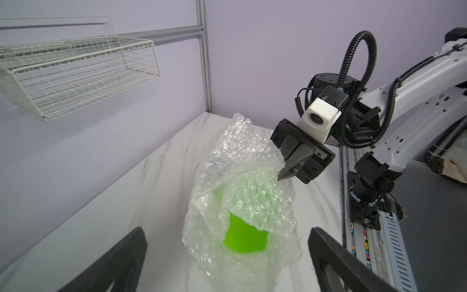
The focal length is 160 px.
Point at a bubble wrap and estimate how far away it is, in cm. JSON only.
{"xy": [240, 157], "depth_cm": 15.1}
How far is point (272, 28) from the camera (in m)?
0.644
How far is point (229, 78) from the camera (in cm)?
83.5
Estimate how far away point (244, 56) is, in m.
0.746
